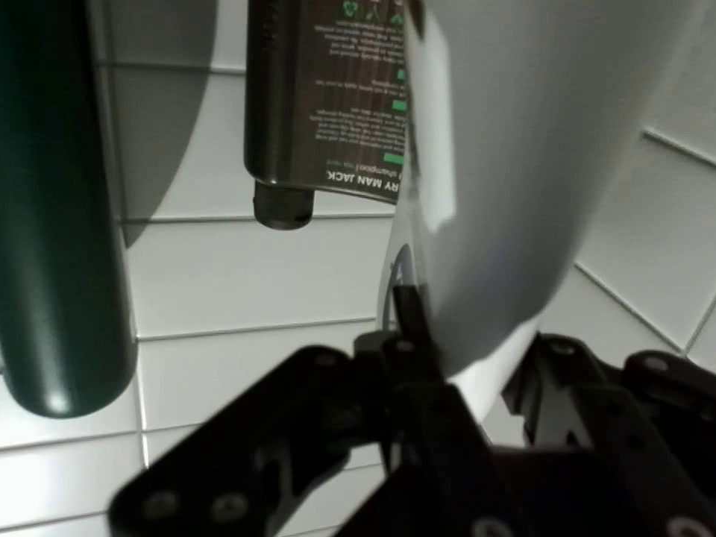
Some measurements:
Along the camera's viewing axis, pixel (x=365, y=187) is 0.199 m out.
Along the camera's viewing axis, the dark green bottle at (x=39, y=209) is 0.165 m out.
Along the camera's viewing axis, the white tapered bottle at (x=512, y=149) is 0.126 m out.
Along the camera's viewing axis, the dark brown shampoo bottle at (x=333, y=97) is 0.184 m out.
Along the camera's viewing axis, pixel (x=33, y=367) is 0.191 m out.
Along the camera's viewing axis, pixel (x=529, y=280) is 0.142 m out.
